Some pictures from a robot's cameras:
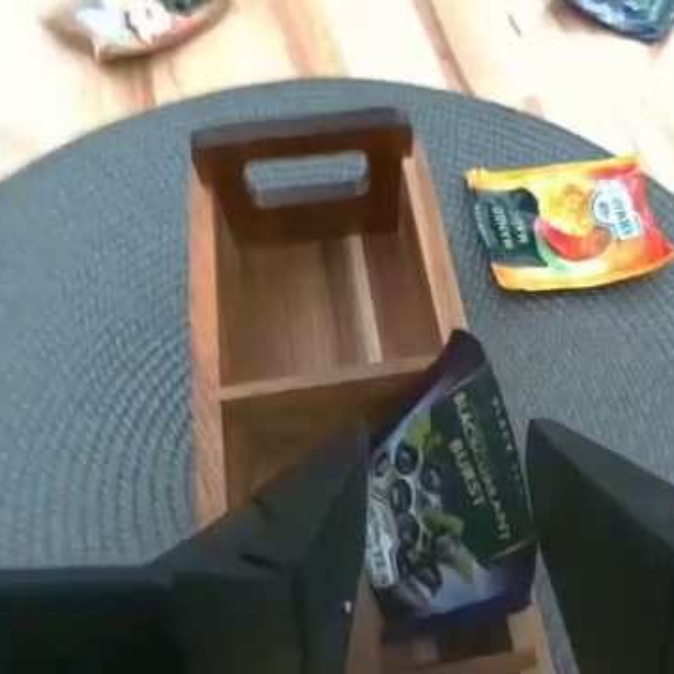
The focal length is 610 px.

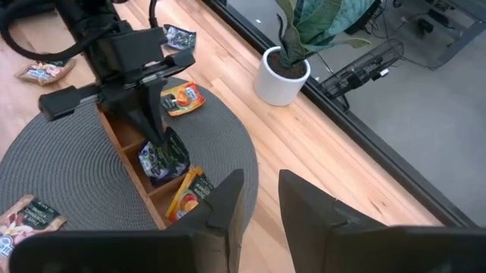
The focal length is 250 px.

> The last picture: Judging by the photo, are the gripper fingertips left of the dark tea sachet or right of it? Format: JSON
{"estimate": "right"}
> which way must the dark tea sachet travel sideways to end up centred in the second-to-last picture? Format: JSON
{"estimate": "left"}
